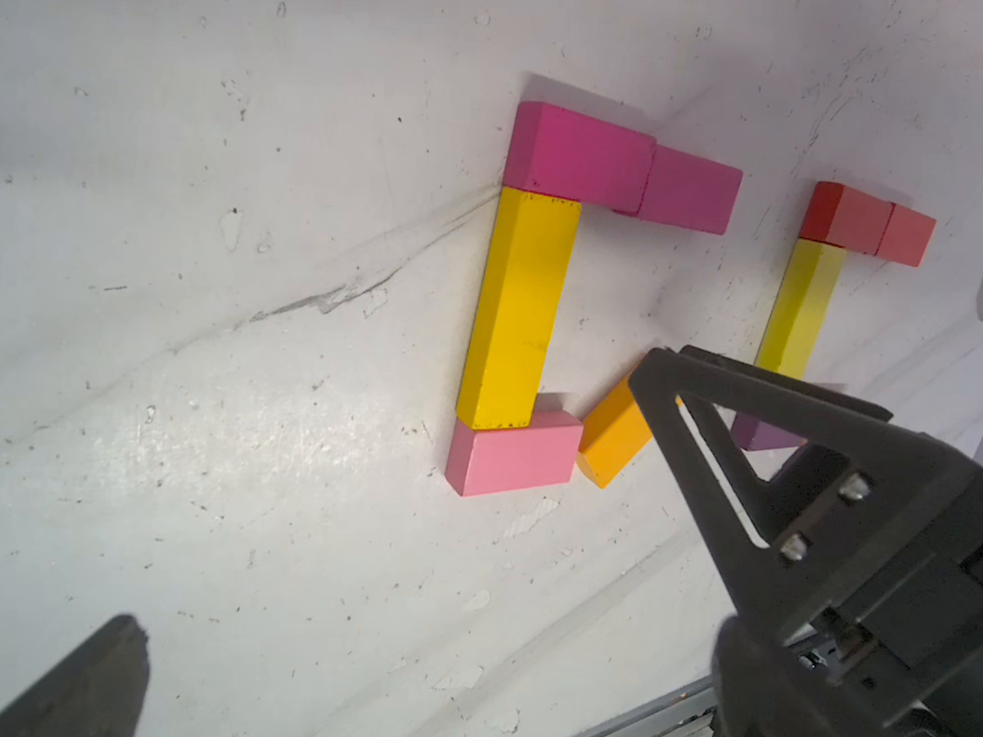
Q1. State the lateral offset of the yellow block at (x=537, y=221) with respect to the gripper tips. Use cm.
A1. 3.7 centimetres to the right, approximately.

Q2. What would it take, sideways and vertically, for the arm to point at the magenta block at (x=695, y=187)? Use cm.
A2. It needs 10.9 centimetres to the right and 2.8 centimetres up.

Q3. left shift needed to align gripper with the pink block at (x=509, y=457)?
A3. no

Q4. In this camera frame, is the yellow block at (x=537, y=221) above or below where the gripper is pointing, i.e. should it move up or down?
A4. Should be up.

Q5. How far does the arm still need to advance before the fingertips are even with the pink block at (x=509, y=457)? Use cm.
A5. Close to 12.7 centimetres.

